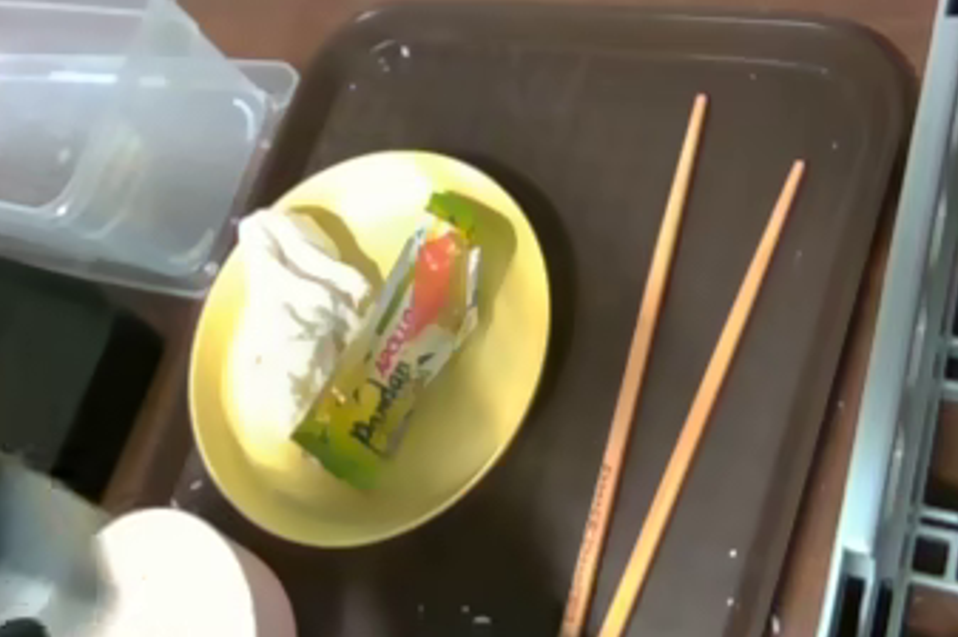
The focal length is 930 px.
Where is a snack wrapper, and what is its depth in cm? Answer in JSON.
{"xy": [422, 319], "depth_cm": 41.1}
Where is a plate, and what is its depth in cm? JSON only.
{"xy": [365, 197], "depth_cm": 44.7}
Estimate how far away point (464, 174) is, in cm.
41.7
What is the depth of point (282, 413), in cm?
42.4
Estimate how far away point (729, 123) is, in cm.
38.7
